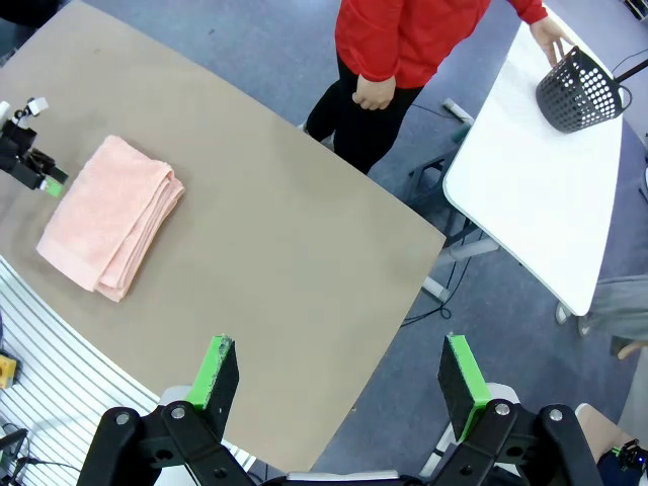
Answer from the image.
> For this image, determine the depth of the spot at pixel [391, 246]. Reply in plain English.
The estimated depth of the spot at pixel [391, 246] from the camera is 75.5 centimetres.
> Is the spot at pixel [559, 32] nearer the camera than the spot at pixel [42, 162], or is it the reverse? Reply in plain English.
Between the spot at pixel [559, 32] and the spot at pixel [42, 162], the one that comes first in depth is the spot at pixel [42, 162].
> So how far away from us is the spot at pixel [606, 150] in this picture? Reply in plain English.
From where the picture was taken, the spot at pixel [606, 150] is about 104.2 centimetres away.
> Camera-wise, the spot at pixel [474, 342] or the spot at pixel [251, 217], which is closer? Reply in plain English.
The nearer to the camera, of the spot at pixel [474, 342] and the spot at pixel [251, 217], is the spot at pixel [251, 217].
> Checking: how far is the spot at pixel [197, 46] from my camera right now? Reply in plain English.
The spot at pixel [197, 46] lies at roughly 166.8 centimetres from the camera.
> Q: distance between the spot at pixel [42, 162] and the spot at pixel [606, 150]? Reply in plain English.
Measured point to point, the spot at pixel [42, 162] and the spot at pixel [606, 150] are 166.8 centimetres apart.
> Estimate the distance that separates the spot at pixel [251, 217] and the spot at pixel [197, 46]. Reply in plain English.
The direct distance between the spot at pixel [251, 217] and the spot at pixel [197, 46] works out to 150.5 centimetres.
